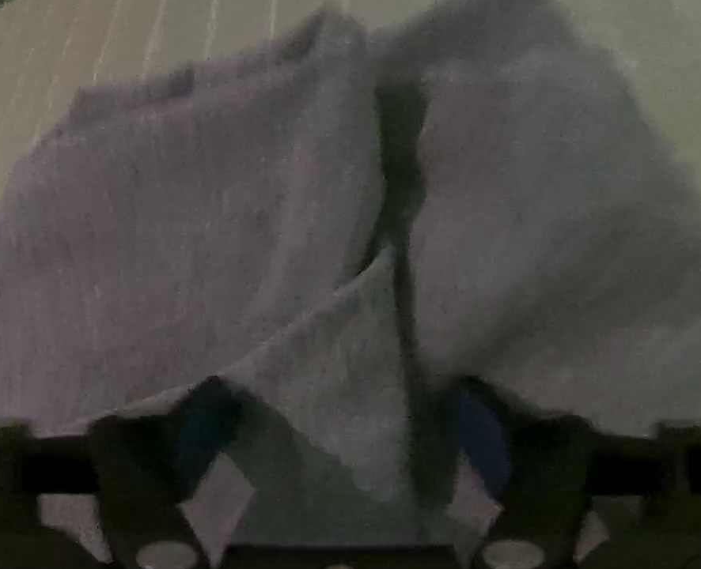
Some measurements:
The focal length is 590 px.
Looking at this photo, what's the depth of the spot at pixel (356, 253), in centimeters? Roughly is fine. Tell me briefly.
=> Depth: 17 centimetres.
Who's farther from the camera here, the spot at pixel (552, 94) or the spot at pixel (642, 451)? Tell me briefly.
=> The spot at pixel (552, 94) is the farther one.
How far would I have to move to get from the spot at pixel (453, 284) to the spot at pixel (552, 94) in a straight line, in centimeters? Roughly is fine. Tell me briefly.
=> Around 9 centimetres, point to point.
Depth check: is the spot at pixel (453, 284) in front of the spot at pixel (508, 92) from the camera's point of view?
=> Yes
